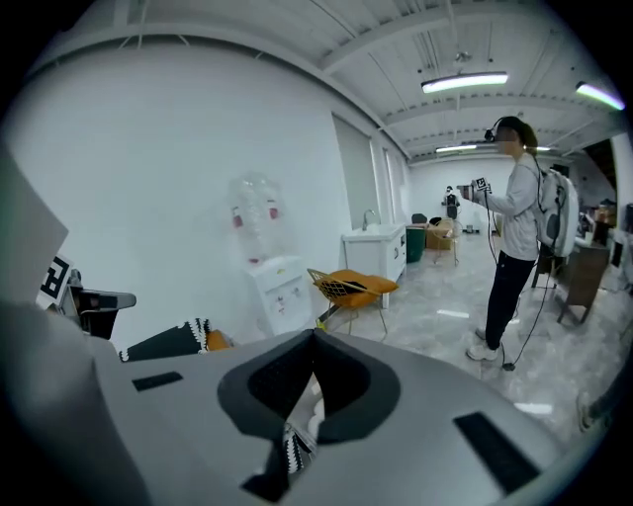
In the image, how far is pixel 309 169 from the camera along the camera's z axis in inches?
47.34

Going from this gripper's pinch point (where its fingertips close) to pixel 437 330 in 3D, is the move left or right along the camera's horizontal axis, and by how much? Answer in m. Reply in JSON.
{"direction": "right", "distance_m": 1.035}

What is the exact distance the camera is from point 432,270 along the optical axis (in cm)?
204.5

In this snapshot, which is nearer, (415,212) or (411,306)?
(411,306)

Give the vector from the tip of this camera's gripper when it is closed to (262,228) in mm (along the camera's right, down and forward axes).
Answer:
(-274, -194, 618)

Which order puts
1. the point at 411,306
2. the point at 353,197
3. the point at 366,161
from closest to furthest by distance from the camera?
the point at 411,306 < the point at 353,197 < the point at 366,161

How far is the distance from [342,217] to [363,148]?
1761 millimetres

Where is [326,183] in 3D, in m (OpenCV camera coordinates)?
(0.088, -0.722, 1.382)

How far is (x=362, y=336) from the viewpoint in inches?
46.58

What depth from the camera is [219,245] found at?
764 mm

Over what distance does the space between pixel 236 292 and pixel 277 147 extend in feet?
3.52

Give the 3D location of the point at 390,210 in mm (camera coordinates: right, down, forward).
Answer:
(1464, -923, 2784)

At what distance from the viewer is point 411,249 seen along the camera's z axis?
2.37 metres

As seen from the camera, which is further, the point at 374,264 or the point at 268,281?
the point at 374,264

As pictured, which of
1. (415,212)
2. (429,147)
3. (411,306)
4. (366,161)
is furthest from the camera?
(415,212)

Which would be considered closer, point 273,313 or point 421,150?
point 273,313

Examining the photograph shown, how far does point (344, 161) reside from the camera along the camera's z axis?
6.077 feet

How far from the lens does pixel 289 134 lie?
1.02 m

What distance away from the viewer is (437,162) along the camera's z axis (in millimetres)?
3645

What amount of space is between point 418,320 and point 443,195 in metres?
4.84

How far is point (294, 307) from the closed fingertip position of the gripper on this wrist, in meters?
0.80

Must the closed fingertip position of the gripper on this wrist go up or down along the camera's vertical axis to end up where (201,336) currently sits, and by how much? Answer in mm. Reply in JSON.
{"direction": "down", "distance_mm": 375}

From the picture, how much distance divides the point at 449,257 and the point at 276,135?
10.988ft

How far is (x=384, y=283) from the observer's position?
2.930ft

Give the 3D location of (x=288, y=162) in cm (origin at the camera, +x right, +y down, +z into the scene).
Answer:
(-23.2, -73.8, 104.6)

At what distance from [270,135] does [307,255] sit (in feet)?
3.25

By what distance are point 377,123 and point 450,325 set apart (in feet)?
10.93
